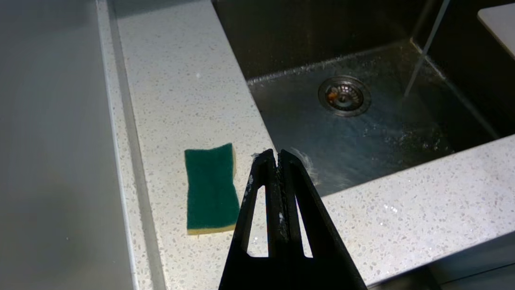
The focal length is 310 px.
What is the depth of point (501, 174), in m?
0.360
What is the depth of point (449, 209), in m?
0.336
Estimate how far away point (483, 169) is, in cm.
36.3
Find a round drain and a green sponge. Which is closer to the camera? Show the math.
Round drain: at (343, 94), depth: about 70.8 cm
Green sponge: at (213, 203), depth: about 32.9 cm
Compare the depths: 32.9 < 70.8
Answer: green sponge
